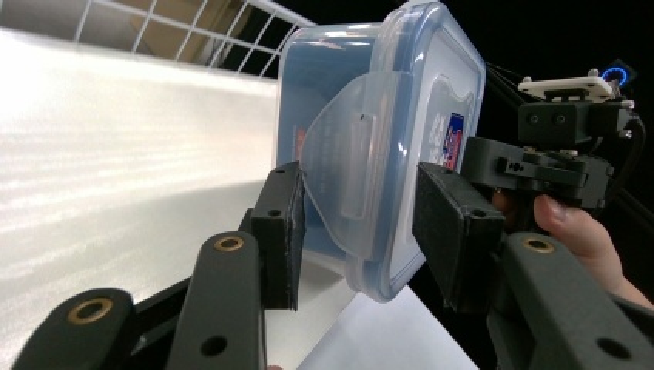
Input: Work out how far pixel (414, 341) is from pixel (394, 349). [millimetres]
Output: Roughly 52 millimetres in a straight line.
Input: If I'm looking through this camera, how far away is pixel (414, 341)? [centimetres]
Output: It's roughly 48.1 centimetres from the lens.
